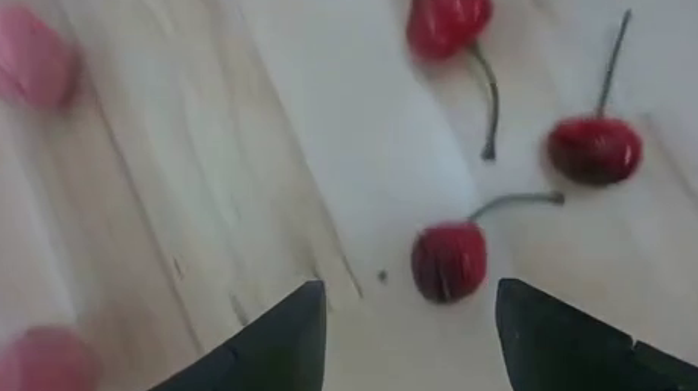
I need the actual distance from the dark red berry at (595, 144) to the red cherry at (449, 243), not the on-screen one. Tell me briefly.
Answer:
My estimate is 47 mm.
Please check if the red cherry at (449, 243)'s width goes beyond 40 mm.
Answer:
no
